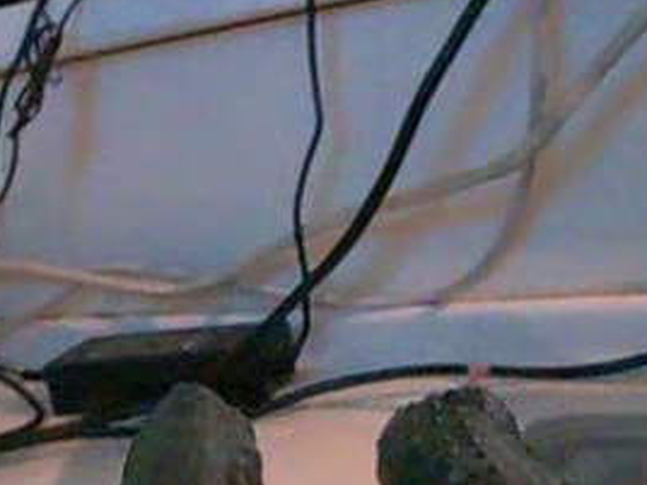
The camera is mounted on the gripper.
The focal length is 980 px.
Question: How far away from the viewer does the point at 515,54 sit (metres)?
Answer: Roughly 0.452m.

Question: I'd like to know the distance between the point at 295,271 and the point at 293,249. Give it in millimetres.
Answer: It comes to 12mm.

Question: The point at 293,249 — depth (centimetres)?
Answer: 51.6cm.

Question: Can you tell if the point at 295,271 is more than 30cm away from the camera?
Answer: yes

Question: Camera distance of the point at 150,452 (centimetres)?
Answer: Approximately 9.0cm.

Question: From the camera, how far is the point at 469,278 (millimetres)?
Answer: It's about 493mm away.

